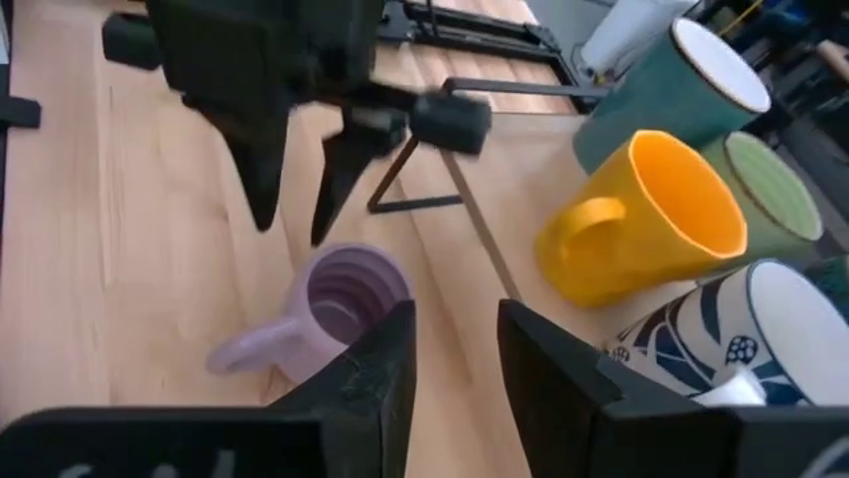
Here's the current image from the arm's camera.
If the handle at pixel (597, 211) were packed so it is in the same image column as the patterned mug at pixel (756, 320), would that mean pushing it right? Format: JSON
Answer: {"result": "yes"}
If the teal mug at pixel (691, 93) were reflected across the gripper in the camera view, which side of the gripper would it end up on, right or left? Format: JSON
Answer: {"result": "left"}
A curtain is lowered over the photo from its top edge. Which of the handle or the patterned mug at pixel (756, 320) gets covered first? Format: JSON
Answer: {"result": "the handle"}
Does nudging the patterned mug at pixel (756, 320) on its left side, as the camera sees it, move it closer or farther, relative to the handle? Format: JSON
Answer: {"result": "farther"}
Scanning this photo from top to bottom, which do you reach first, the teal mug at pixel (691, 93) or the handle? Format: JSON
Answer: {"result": "the teal mug"}
